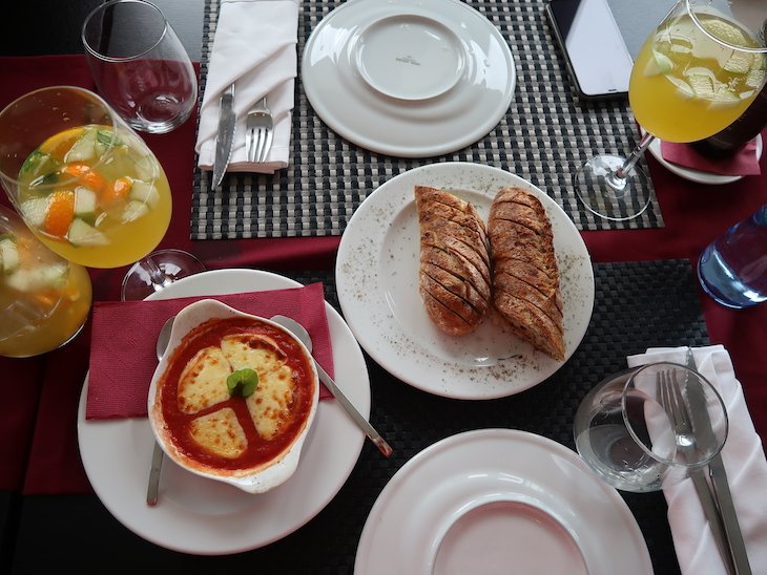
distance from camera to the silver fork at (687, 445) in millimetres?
726 mm.

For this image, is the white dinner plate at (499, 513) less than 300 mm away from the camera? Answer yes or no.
No.

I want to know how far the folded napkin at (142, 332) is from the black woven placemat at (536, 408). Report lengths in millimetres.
352 mm.

